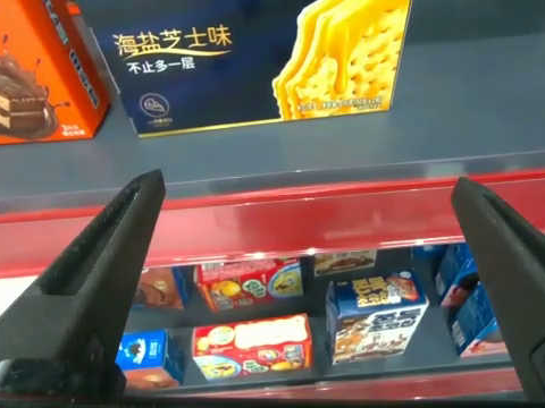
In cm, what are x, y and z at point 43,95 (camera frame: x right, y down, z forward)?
(-12.8, -6.1, 20.7)

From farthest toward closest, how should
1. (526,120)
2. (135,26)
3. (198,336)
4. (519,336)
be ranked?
(198,336), (526,120), (135,26), (519,336)

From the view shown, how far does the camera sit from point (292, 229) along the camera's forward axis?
20.2cm

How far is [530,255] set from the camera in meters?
0.087

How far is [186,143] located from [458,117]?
161mm

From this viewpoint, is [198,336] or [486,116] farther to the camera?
[198,336]

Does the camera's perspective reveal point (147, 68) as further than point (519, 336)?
Yes

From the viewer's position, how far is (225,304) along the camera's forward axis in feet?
1.802

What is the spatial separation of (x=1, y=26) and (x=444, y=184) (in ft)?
0.770

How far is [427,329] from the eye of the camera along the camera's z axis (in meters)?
0.520

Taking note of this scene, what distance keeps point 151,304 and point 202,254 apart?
0.401 m

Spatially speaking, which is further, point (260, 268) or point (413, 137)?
point (260, 268)

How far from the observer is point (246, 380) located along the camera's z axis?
19.32 inches

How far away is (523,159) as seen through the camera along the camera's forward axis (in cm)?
19.3

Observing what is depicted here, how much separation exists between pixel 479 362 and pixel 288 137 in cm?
46.6

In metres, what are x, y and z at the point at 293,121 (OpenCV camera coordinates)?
(0.013, -0.050, 0.224)

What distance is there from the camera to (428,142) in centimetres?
20.5

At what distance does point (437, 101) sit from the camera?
0.228 metres

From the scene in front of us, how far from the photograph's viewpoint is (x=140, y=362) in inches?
17.33

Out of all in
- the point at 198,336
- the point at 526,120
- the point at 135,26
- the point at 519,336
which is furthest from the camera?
the point at 198,336

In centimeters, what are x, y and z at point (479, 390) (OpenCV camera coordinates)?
(28.5, 25.7, 49.7)

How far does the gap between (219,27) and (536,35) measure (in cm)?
24.3

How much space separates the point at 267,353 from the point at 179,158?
0.320 m
